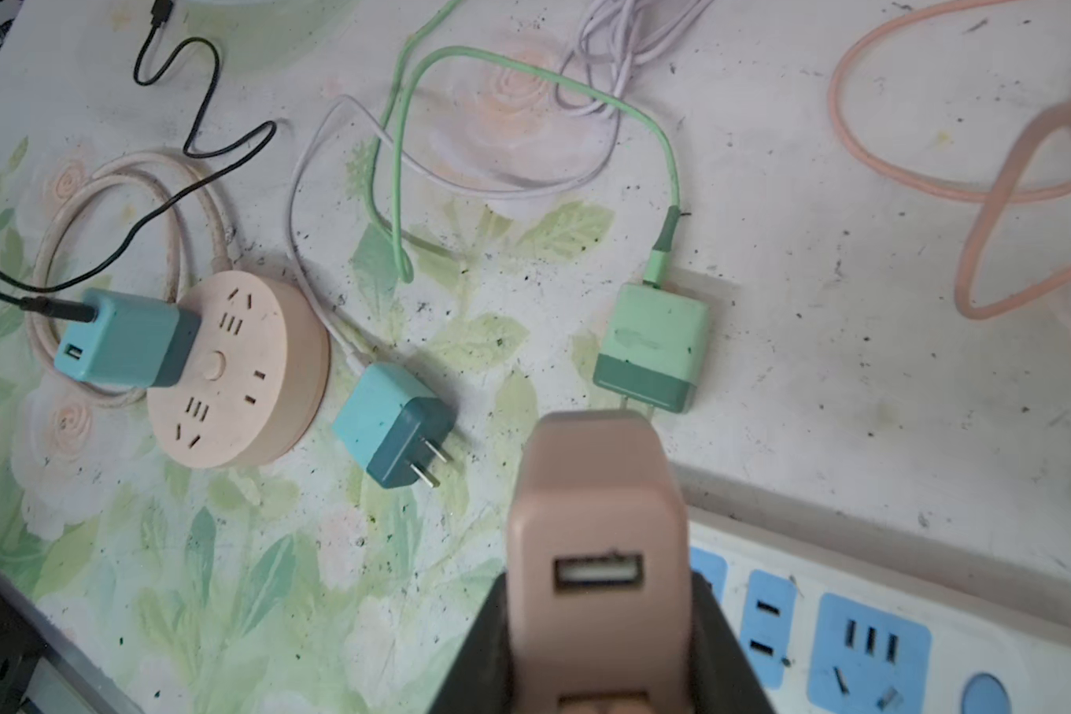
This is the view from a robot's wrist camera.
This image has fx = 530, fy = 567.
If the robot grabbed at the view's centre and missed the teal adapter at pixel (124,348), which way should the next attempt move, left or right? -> Left
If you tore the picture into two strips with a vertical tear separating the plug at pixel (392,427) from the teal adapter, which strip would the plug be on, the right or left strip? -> Right
